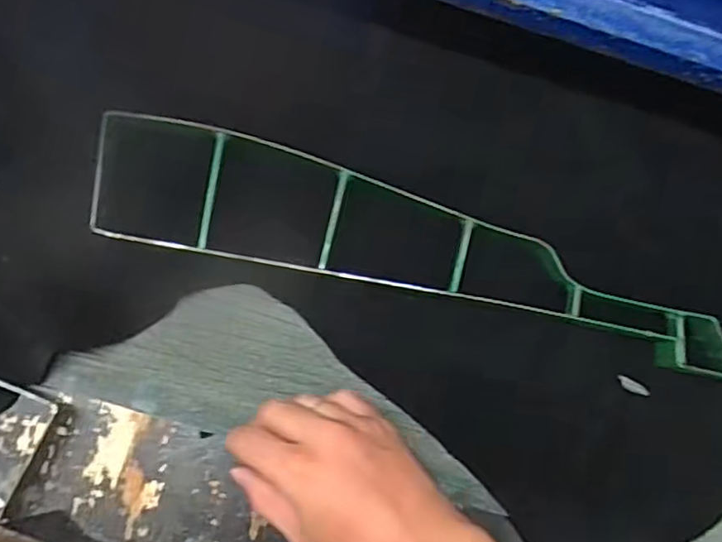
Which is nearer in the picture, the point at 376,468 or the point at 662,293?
the point at 376,468

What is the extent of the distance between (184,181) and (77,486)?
0.790 ft

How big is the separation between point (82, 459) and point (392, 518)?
0.855 feet

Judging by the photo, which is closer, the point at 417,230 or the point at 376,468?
the point at 376,468

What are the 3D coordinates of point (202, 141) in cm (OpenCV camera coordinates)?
(-11.6, -9.5, 46.4)

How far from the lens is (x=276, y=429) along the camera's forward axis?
14.78 inches

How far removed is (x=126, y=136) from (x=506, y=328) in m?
0.314

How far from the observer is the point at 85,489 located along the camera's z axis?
469mm

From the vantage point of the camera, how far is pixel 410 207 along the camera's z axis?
708 millimetres

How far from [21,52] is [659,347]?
21.60 inches

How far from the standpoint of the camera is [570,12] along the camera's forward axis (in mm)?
422

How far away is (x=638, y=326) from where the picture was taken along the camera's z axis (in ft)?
1.567

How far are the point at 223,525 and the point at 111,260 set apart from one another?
21.8 cm

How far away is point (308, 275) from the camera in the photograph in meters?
0.478

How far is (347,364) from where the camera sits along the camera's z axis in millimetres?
482

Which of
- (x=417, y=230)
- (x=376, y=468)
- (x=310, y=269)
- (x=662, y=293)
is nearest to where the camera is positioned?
(x=376, y=468)

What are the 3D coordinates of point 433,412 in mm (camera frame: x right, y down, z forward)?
(56, 109, 487)

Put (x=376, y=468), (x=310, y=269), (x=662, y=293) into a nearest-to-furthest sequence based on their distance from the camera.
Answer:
1. (x=376, y=468)
2. (x=310, y=269)
3. (x=662, y=293)

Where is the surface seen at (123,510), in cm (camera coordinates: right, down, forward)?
(-17.8, 17.9, 46.9)

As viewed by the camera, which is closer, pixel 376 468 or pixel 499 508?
pixel 376 468

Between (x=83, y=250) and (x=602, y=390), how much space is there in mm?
416

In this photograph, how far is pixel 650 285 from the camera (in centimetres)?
57.7

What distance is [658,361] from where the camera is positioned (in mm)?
498
